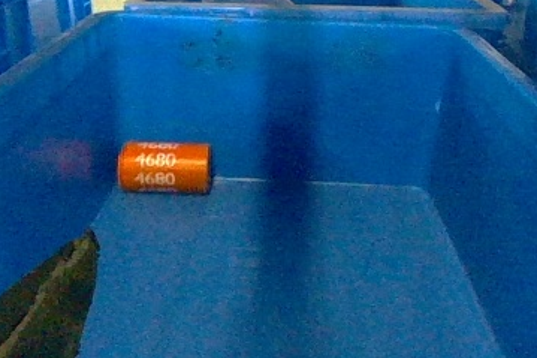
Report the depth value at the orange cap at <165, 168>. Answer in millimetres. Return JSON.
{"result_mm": 520}

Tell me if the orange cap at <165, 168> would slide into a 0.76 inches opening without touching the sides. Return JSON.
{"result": false}

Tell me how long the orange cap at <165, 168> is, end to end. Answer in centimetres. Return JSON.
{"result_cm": 8.2}

